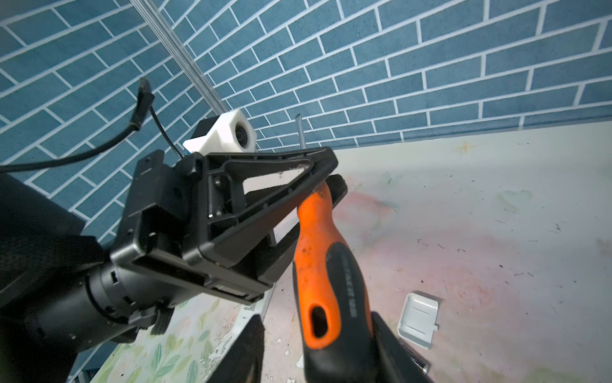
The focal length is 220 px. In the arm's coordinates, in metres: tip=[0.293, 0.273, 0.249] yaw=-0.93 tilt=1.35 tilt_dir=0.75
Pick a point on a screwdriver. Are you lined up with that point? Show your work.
Screwdriver: at (341, 354)
Going straight down, the gripper lands at: (309, 324)
Gap right in the image ≈ 0.019 m
Gap up in the image ≈ -0.017 m
Image right, in the arm's axes = (cos(yaw), sin(yaw)) = (cos(-0.93), sin(-0.93)) = (0.598, -0.802)
Image up, in the arm's axes = (-sin(yaw), cos(yaw)) = (0.802, 0.598)
Move = gap right × image right + gap up × image up = 0.019 × (0.598, -0.802) + (-0.017) × (0.802, 0.598) = (-0.002, -0.025) m
Target = tip + move = (0.293, 0.273) + (-0.002, -0.025) = (0.291, 0.248) m
Length of the move = √((-0.002)² + (-0.025)²) = 0.025 m
Lined up (within 0.02 m)? 0.025 ≥ 0.02, so no
